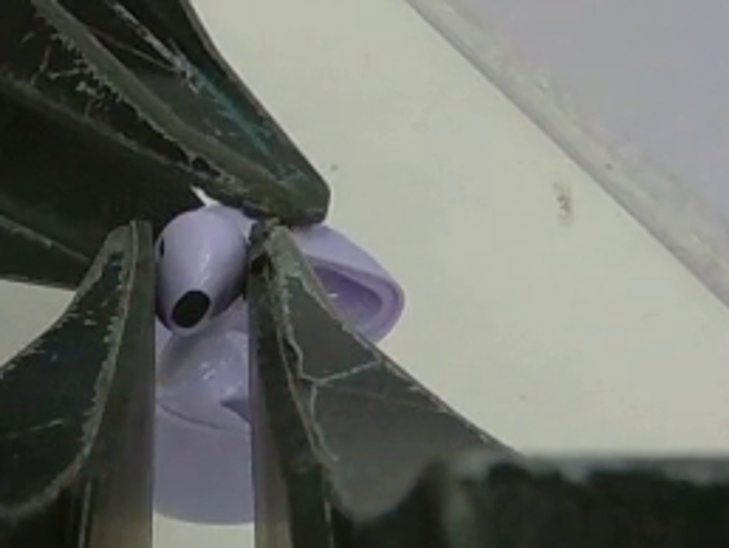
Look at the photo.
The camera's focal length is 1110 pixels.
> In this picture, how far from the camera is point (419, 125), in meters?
0.552
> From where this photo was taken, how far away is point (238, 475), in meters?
0.177
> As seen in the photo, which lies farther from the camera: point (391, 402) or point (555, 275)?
point (555, 275)
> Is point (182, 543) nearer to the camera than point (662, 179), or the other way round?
point (182, 543)
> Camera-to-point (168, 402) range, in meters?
0.163
